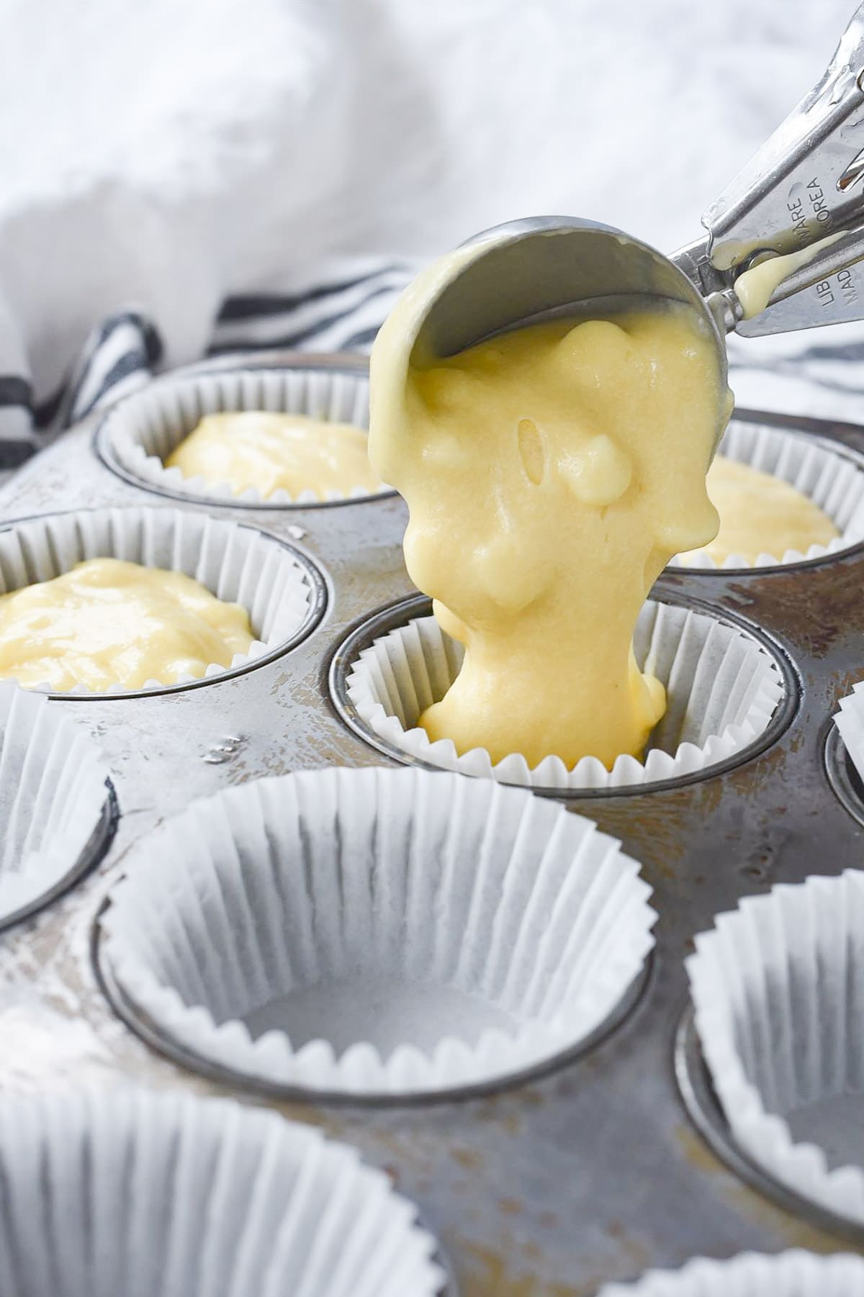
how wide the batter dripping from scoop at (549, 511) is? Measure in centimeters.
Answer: Around 6 centimeters across.
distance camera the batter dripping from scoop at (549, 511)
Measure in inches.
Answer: I'd estimate 12 inches.
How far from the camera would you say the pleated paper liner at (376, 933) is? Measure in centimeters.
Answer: 30 centimeters.
